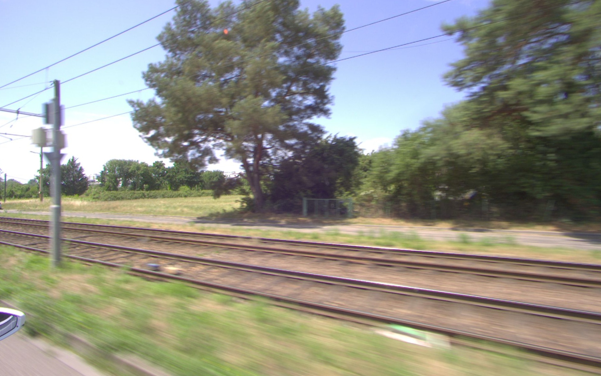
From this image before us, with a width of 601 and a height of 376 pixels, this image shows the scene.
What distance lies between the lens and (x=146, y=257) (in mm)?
9371

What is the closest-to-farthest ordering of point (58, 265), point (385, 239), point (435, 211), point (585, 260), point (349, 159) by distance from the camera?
1. point (58, 265)
2. point (585, 260)
3. point (385, 239)
4. point (435, 211)
5. point (349, 159)

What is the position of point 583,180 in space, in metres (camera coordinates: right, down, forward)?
(12.51, -0.29, 13.75)

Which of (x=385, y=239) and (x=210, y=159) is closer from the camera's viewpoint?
(x=385, y=239)

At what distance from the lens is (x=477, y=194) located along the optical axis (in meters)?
18.2

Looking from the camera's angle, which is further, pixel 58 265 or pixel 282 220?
pixel 282 220

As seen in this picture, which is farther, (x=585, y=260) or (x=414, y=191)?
(x=414, y=191)

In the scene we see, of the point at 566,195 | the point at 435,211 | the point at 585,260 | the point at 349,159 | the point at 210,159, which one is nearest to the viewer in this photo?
the point at 585,260

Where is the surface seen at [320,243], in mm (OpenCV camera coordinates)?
(707, 1911, 11167)

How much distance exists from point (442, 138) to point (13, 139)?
27.7 meters

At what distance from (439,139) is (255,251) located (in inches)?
368

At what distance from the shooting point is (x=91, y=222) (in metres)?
20.1

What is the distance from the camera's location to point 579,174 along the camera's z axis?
13577 millimetres

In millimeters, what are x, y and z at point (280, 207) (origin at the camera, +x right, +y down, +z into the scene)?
(-1544, 1446, 23368)

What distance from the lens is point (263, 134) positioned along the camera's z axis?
16.5 m

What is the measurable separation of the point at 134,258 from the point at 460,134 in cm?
1496

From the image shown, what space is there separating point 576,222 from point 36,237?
966 inches

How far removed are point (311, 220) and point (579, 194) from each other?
13679mm

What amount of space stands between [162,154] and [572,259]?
23618 millimetres

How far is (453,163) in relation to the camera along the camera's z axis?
15.5 metres

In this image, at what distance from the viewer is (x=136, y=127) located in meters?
19.3

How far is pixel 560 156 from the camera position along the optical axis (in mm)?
13759

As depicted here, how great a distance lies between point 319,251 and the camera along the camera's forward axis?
9.79 m
